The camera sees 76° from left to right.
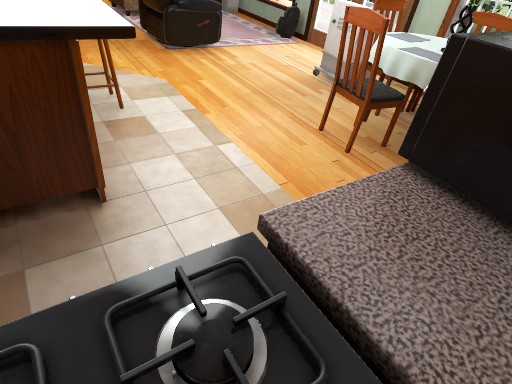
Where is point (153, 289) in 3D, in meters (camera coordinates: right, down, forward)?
(-0.139, 0.133, 0.448)

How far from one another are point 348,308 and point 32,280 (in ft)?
4.905

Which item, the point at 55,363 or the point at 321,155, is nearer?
the point at 55,363

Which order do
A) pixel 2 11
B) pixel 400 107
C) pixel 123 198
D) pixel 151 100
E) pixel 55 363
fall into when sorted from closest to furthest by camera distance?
1. pixel 55 363
2. pixel 2 11
3. pixel 123 198
4. pixel 400 107
5. pixel 151 100

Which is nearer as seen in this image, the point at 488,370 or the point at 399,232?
the point at 488,370

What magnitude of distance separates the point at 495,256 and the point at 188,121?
2.542 m

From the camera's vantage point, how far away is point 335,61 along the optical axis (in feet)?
12.920

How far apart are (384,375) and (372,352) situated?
30 millimetres

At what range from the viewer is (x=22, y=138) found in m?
1.479

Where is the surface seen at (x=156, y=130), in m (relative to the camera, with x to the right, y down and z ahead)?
(-0.789, -0.488, 2.613)

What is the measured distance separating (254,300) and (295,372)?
10.9cm

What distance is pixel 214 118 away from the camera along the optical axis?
2914 millimetres

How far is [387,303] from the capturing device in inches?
18.39

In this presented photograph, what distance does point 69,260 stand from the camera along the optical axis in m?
1.544

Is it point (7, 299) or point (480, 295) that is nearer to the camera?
point (480, 295)

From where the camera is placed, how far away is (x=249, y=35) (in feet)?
18.149

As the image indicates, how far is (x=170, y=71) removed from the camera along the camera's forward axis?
3707 millimetres

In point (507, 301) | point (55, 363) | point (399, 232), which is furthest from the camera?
point (399, 232)

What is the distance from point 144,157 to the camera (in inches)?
90.31

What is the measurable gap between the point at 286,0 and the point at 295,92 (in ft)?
12.703

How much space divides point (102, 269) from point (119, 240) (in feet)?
0.617

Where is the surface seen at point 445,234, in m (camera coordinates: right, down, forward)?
(0.348, 0.078, 0.605)

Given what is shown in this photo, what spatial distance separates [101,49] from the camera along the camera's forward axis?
8.983 ft
